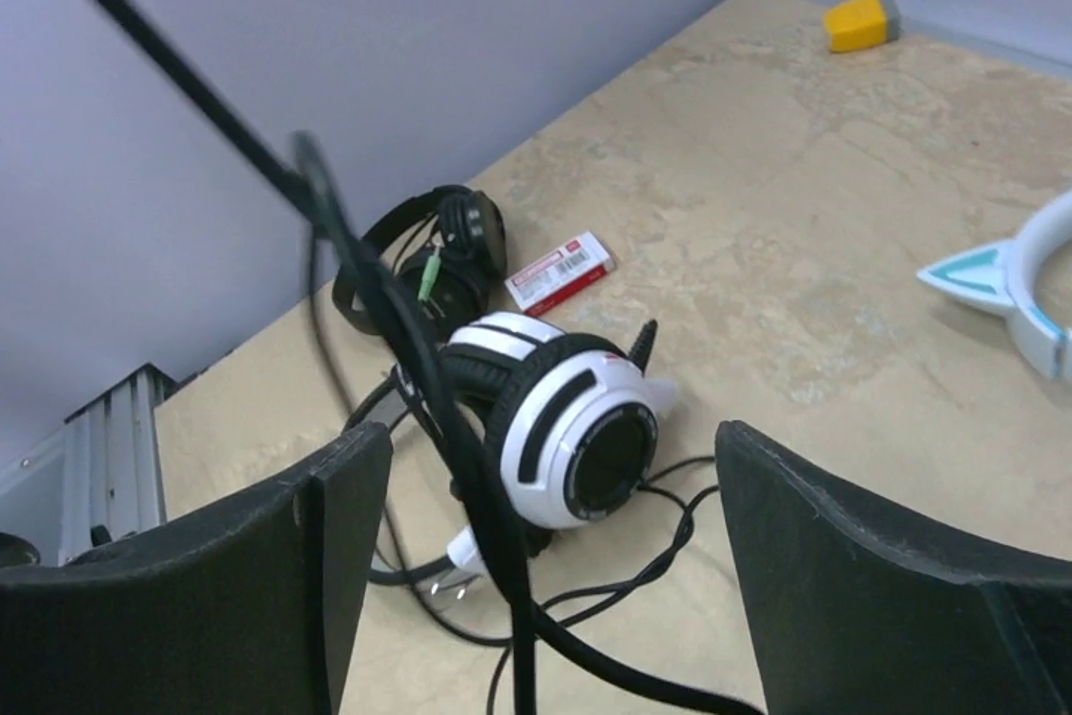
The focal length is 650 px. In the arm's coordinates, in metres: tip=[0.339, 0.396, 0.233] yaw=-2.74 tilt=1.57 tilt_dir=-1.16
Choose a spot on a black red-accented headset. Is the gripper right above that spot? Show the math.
Black red-accented headset: pixel (428, 253)
Where the gripper would land: (716, 665)
Gap right in the image: about -0.150 m
Gap up in the image: about 0.264 m
Image right, in the arm's axes = (cos(yaw), sin(yaw)) = (cos(-2.74), sin(-2.74)) = (-0.920, -0.391)
Image up, in the arm's axes = (-sin(yaw), cos(yaw)) = (0.391, -0.920)
Move = gap right * image right + gap up * image up = -0.150 * (-0.920, -0.391) + 0.264 * (0.391, -0.920) = (0.241, -0.184) m
Goal = tip + move = (0.339, 0.396) + (0.241, -0.184) = (0.580, 0.212) m
Length of the move = sqrt(0.241^2 + (-0.184)^2) = 0.303 m
Lined up (within 0.02 m)? 0.303 >= 0.02, so no
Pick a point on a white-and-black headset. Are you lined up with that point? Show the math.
White-and-black headset: pixel (572, 425)
Where the gripper would land: (716, 665)
Gap right in the image: about -0.039 m
Gap up in the image: about 0.087 m
Image right, in the arm's axes = (cos(yaw), sin(yaw)) = (cos(-2.74), sin(-2.74)) = (-0.920, -0.391)
Image up, in the arm's axes = (-sin(yaw), cos(yaw)) = (0.391, -0.920)
Move = gap right * image right + gap up * image up = -0.039 * (-0.920, -0.391) + 0.087 * (0.391, -0.920) = (0.070, -0.065) m
Goal = tip + move = (0.339, 0.396) + (0.070, -0.065) = (0.409, 0.331) m
Length of the move = sqrt(0.070^2 + (-0.065)^2) = 0.096 m
Lined up (within 0.02 m)? 0.096 >= 0.02, so no
